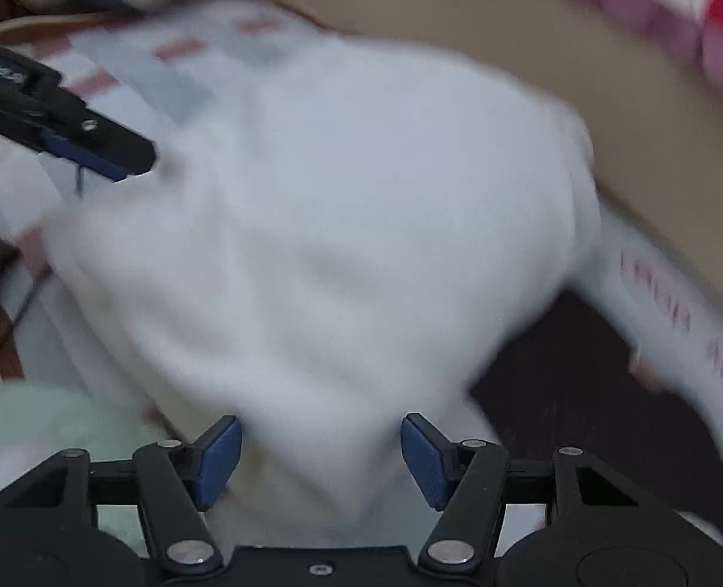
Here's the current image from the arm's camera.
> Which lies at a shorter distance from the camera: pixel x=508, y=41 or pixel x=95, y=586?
pixel x=95, y=586
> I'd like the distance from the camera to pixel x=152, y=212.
0.173 m
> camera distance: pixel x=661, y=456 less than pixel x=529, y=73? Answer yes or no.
yes
